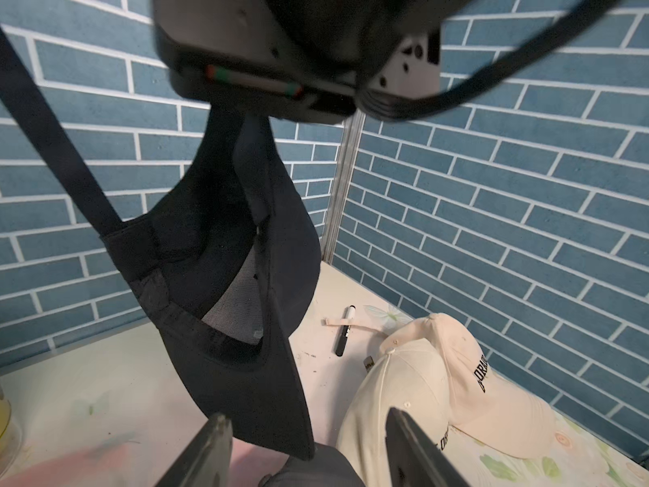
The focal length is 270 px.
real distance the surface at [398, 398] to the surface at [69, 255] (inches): 19
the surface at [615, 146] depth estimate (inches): 18
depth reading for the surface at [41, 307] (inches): 14
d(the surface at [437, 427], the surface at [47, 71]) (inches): 23
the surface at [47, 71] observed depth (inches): 12
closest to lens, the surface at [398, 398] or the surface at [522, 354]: surface at [398, 398]
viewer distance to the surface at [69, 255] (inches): 14
